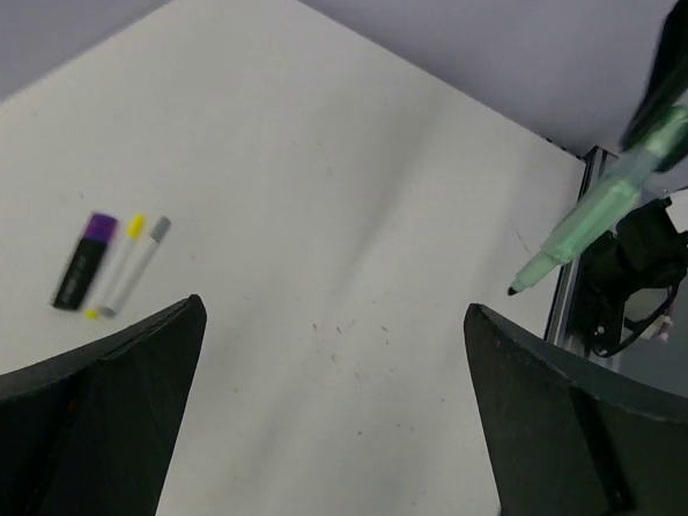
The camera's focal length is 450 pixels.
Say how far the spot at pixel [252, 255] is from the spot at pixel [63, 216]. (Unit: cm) ~20.1 cm
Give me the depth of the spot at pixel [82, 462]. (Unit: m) ~0.084 m
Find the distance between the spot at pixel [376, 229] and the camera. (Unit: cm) ~57.1 cm
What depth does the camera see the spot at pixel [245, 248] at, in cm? ~51.4 cm
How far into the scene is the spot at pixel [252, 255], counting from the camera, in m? ~0.511 m
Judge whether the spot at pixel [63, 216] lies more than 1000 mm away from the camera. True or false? false
